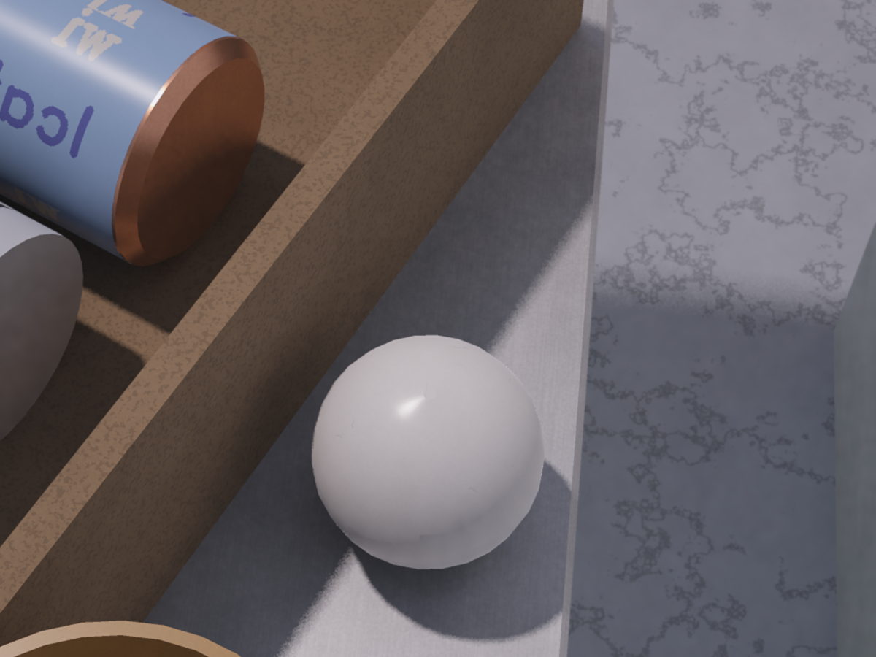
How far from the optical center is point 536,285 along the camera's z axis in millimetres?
506

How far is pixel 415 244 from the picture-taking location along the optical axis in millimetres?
508

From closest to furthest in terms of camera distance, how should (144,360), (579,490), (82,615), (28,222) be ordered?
(82,615)
(28,222)
(144,360)
(579,490)

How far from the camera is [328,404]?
43.6cm

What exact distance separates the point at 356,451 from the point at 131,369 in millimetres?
91

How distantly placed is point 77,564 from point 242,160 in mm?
148

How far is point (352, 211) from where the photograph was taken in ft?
1.475

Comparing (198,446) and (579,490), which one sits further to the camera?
(579,490)

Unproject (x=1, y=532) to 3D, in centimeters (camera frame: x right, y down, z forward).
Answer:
(-11.0, 5.1, 46.0)

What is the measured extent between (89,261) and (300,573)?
0.110 meters

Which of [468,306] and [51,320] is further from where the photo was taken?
[468,306]

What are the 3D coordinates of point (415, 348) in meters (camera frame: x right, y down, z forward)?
(-0.005, 0.005, 0.433)

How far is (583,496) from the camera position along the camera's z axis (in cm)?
141.9

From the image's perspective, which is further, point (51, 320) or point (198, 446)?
point (51, 320)

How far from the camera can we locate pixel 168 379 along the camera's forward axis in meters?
0.402

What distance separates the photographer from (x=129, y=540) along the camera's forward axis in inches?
16.45

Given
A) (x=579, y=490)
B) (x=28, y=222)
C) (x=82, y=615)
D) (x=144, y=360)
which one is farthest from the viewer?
(x=579, y=490)

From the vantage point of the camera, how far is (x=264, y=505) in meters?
0.469

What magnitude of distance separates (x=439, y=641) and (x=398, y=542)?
3.7 centimetres

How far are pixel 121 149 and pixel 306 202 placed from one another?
0.056 metres

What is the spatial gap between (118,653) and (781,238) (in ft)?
4.096

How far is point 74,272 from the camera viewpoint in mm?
466

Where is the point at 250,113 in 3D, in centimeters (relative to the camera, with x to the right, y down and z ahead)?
(-5.1, -5.8, 49.5)
